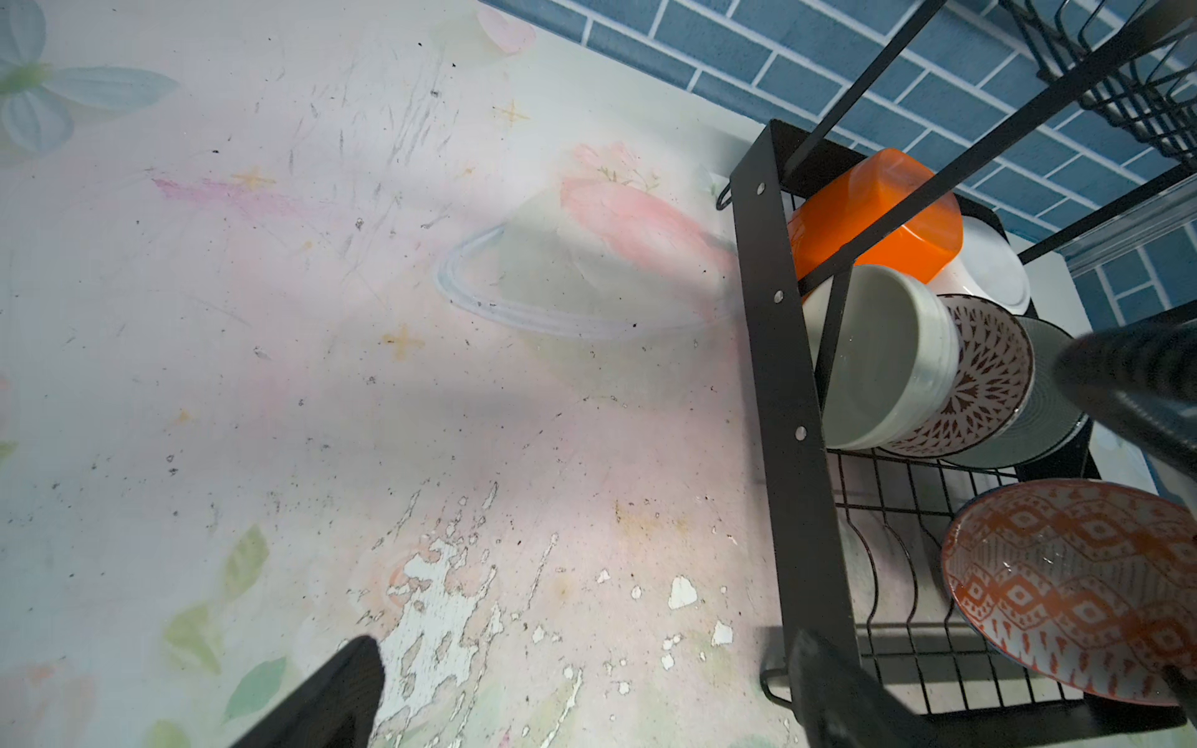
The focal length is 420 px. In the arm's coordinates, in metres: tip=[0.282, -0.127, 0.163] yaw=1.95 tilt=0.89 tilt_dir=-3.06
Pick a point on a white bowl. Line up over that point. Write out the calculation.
White bowl: pixel (899, 341)
Where the gripper would land: (490, 601)
Gap right in the picture ~ 0.205 m
Gap up in the picture ~ 0.128 m
Picture right, in the arm's axes = (cos(yaw), sin(yaw)) = (cos(1.95), sin(1.95)) = (-0.370, 0.929)
Picture up, in the arm's axes = (-sin(yaw), cos(yaw)) = (-0.929, -0.370)
Move = gap right * picture right + gap up * picture up = 0.205 * (-0.370, 0.929) + 0.128 * (-0.929, -0.370) = (-0.195, 0.143) m
Target = tip + move = (0.282, -0.127) + (-0.195, 0.143) = (0.087, 0.016) m
Length of the move = sqrt((-0.195)**2 + 0.143**2) = 0.242 m
Lined up before moving (within 0.02 m)? 0.242 >= 0.02, so no
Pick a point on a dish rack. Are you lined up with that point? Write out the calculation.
Dish rack: pixel (862, 510)
Where the gripper would land: (490, 601)
Gap right in the picture ~ 0.285 m
Gap up in the picture ~ 0.056 m
Picture right, in the arm's axes = (cos(yaw), sin(yaw)) = (cos(1.95), sin(1.95)) = (-0.370, 0.929)
Picture up, in the arm's axes = (-sin(yaw), cos(yaw)) = (-0.929, -0.370)
Move = gap right * picture right + gap up * picture up = 0.285 * (-0.370, 0.929) + 0.056 * (-0.929, -0.370) = (-0.157, 0.244) m
Target = tip + move = (0.282, -0.127) + (-0.157, 0.244) = (0.125, 0.117) m
Length of the move = sqrt((-0.157)**2 + 0.244**2) = 0.290 m
Lined up (within 0.02 m)? 0.290 >= 0.02, so no
